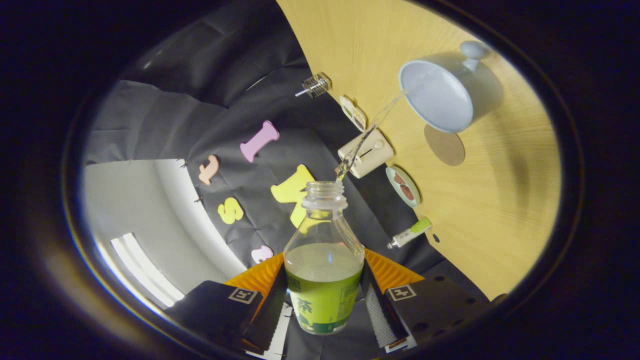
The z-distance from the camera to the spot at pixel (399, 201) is 76 cm.
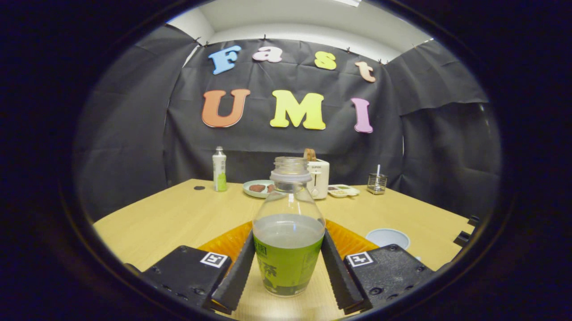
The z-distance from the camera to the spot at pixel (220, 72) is 73 cm.
